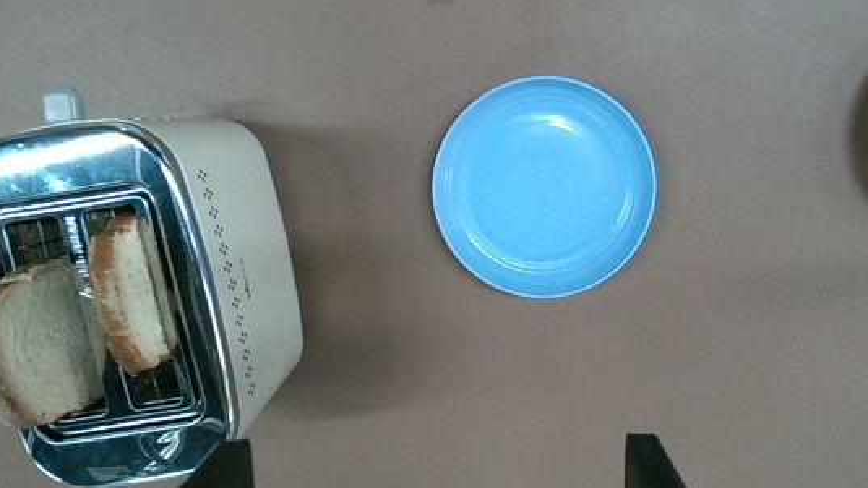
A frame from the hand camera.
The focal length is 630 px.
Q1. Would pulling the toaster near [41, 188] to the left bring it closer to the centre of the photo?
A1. no

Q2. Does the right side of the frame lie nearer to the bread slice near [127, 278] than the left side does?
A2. no

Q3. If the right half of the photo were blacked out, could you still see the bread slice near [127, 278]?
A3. yes

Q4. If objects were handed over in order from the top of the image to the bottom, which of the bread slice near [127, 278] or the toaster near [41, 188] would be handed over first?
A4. the toaster

